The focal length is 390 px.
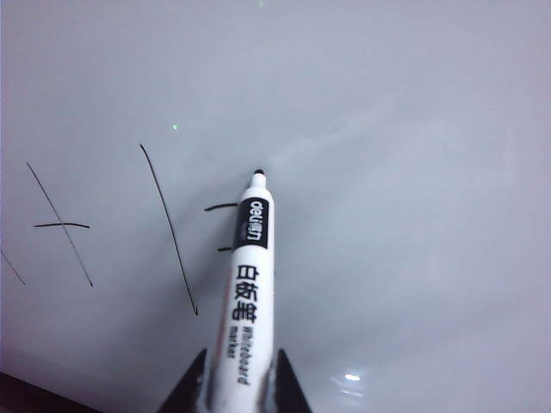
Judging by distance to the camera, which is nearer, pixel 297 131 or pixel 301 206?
pixel 297 131

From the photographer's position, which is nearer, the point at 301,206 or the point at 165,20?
the point at 165,20

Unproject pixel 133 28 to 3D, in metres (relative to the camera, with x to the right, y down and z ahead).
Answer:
(-0.061, -0.073, 0.163)

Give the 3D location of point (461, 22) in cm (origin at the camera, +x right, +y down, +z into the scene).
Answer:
(5.5, -5.5, 11.9)

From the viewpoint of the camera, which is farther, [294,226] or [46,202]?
[46,202]

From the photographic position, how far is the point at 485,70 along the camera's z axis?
124 mm

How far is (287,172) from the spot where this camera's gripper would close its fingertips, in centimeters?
9.5

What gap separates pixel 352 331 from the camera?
217 millimetres

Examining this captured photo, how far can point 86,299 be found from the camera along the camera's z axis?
1.055 feet

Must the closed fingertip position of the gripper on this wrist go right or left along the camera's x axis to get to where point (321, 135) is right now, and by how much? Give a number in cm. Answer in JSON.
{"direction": "right", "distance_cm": 2.5}

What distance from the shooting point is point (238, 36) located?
0.15 meters

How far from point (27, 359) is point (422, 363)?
47.6cm

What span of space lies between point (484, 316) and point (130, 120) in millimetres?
190

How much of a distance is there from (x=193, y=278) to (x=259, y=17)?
16.3 centimetres

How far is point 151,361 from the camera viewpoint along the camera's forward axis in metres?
0.34

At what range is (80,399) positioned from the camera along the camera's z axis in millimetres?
484

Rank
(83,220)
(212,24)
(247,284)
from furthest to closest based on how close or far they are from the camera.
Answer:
(83,220)
(212,24)
(247,284)

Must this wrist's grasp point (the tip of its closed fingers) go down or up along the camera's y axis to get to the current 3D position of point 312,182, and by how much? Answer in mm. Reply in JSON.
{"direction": "up", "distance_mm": 47}

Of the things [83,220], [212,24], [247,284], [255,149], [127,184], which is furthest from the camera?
[83,220]

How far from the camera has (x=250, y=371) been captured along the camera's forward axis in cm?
8.9

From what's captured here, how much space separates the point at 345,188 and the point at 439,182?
0.04 meters

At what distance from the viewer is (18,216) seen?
0.944ft

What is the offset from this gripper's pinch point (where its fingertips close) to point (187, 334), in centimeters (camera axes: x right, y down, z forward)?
(-6.0, 5.8, 19.4)

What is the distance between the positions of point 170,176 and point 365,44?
0.12m

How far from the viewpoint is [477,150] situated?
13.8 centimetres

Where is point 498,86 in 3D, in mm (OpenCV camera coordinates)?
(69, -38, 125)
